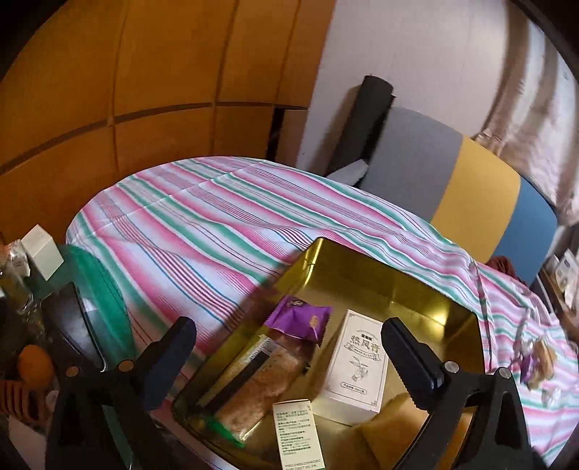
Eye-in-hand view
<question>Of point (299, 225) and point (361, 341), which has the smaller depth? Answer in a sentence.</question>
<answer>Point (361, 341) is closer.</answer>
<question>how far away is point (101, 242) from the camera in this shot
In inches, please. Tell me briefly.</question>
<answer>10.5 inches from the camera.</answer>
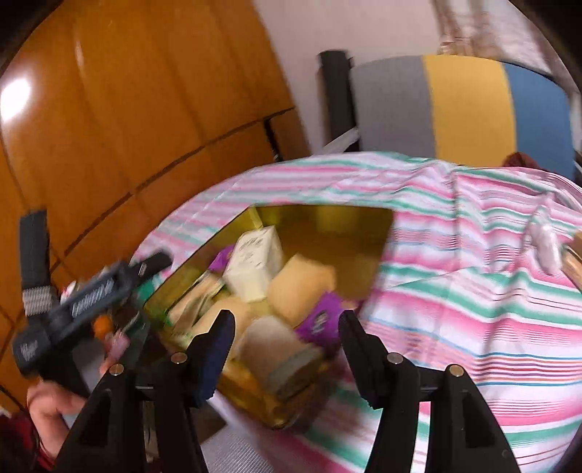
<question>Of point (157, 222) and point (123, 370), which has the smaller depth? Answer in a sentence.</question>
<answer>Point (123, 370) is closer.</answer>
<question>how far away is point (291, 378) from the camera in this shot
In inches, please. Tell me briefly.</question>
<answer>6.0 inches from the camera.</answer>
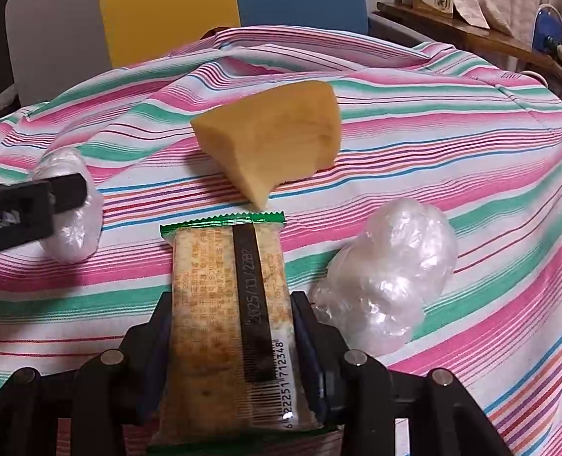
<question>Of point (201, 412) and point (485, 157), which has the smaller depth? Answer in a sentence.</question>
<answer>Point (201, 412) is closer.</answer>
<question>how far away is point (445, 261) from the camera in this shot
In inches, please. Tell me briefly.</question>
<answer>4.4 inches from the camera.</answer>
